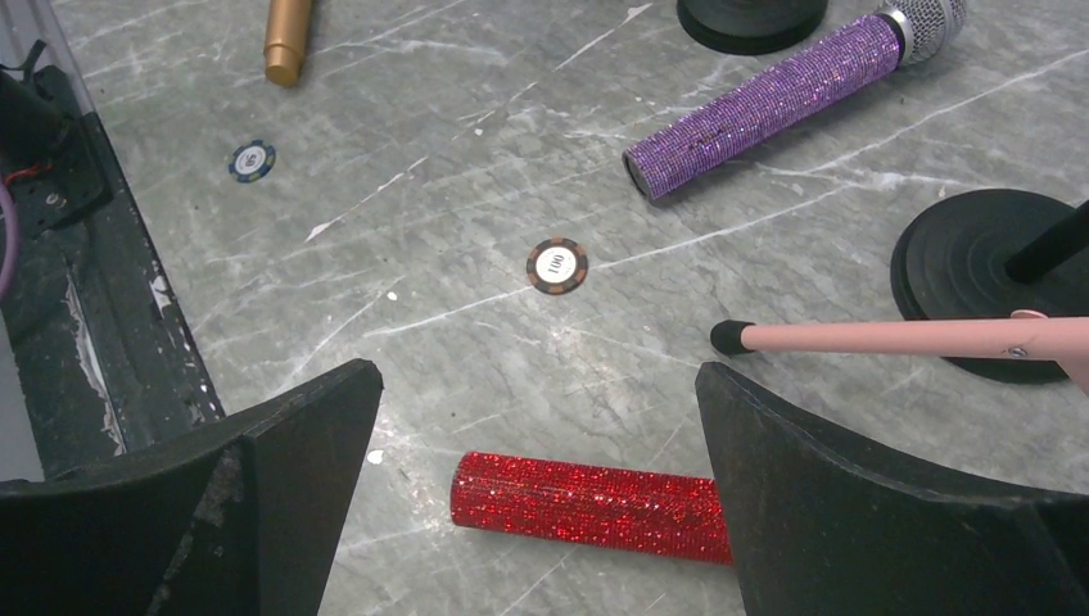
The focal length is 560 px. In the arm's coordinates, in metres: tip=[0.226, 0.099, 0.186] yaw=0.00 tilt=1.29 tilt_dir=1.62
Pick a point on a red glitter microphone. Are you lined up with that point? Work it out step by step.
Red glitter microphone: at (591, 506)
Spot straight below the gripper: (595, 461)
Error right in the picture: about -0.001 m
Error up in the picture: about -0.024 m
Picture right, in the arm's axes = (cos(yaw), sin(yaw)) = (cos(0.00), sin(0.00)) = (1.000, 0.000)
Picture up, in the arm's axes = (-sin(yaw), cos(yaw)) = (0.000, 1.000)
Move = error right * picture right + error up * picture up = -0.001 * (1.000, 0.000) + (-0.024) * (0.000, 1.000) = (-0.001, -0.024) m
Goal = tip + move = (0.226, 0.099) + (-0.001, -0.024) = (0.225, 0.075) m
Distance to move = sqrt((-0.001)^2 + (-0.024)^2) = 0.024 m
Lined up (within 0.02 m)? 0.024 >= 0.02, so no
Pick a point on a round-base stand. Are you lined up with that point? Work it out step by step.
Round-base stand: at (988, 256)
Spot straight below the gripper: (595, 461)
Error right in the picture: about 0.220 m
Error up in the picture: about 0.107 m
Picture right, in the arm's axes = (cos(yaw), sin(yaw)) = (cos(0.00), sin(0.00)) = (1.000, 0.000)
Picture up, in the arm's axes = (-sin(yaw), cos(yaw)) = (0.000, 1.000)
Move = error right * picture right + error up * picture up = 0.220 * (1.000, 0.000) + 0.107 * (0.000, 1.000) = (0.220, 0.107) m
Goal = tip + move = (0.226, 0.099) + (0.220, 0.107) = (0.446, 0.206) m
Distance to move = sqrt(0.220^2 + 0.107^2) = 0.245 m
Lined up (within 0.02 m)? 0.245 >= 0.02, so no
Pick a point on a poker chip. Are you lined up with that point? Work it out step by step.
Poker chip: at (557, 263)
Spot straight below the gripper: (595, 461)
Error right in the picture: about -0.024 m
Error up in the picture: about 0.128 m
Picture right, in the arm's axes = (cos(yaw), sin(yaw)) = (cos(0.00), sin(0.00)) = (1.000, 0.000)
Picture up, in the arm's axes = (-sin(yaw), cos(yaw)) = (0.000, 1.000)
Move = error right * picture right + error up * picture up = -0.024 * (1.000, 0.000) + 0.128 * (0.000, 1.000) = (-0.024, 0.128) m
Goal = tip + move = (0.226, 0.099) + (-0.024, 0.128) = (0.202, 0.227) m
Distance to move = sqrt((-0.024)^2 + 0.128^2) = 0.130 m
Lined up (within 0.02 m)? 0.130 >= 0.02, so no
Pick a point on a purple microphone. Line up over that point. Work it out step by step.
Purple microphone: at (894, 37)
Spot straight below the gripper: (595, 461)
Error right in the picture: about 0.195 m
Error up in the picture: about 0.250 m
Picture right, in the arm's axes = (cos(yaw), sin(yaw)) = (cos(0.00), sin(0.00)) = (1.000, 0.000)
Picture up, in the arm's axes = (-sin(yaw), cos(yaw)) = (0.000, 1.000)
Move = error right * picture right + error up * picture up = 0.195 * (1.000, 0.000) + 0.250 * (0.000, 1.000) = (0.195, 0.250) m
Goal = tip + move = (0.226, 0.099) + (0.195, 0.250) = (0.421, 0.349) m
Distance to move = sqrt(0.195^2 + 0.250^2) = 0.317 m
Lined up to begin with (within 0.02 m)? 0.317 >= 0.02, so no
